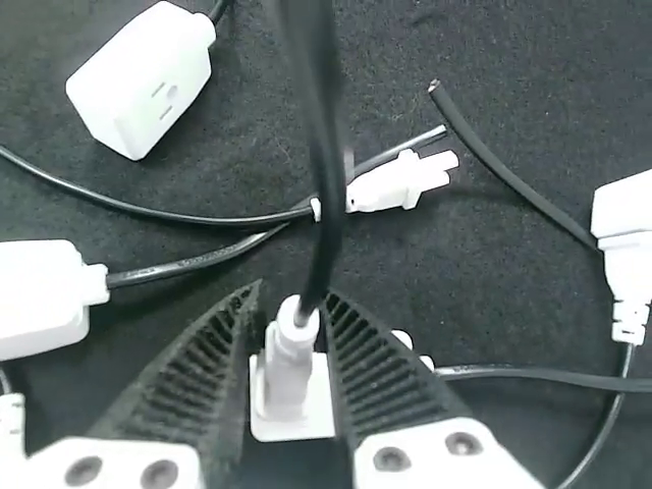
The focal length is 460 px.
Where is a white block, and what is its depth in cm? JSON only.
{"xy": [36, 295], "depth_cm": 12.7}
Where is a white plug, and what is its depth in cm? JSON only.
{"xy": [290, 391], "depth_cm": 12.2}
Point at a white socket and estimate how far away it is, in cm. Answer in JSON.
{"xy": [144, 76], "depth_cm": 14.4}
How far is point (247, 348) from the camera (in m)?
0.108
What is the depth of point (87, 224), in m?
0.154
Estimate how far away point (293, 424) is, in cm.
13.0
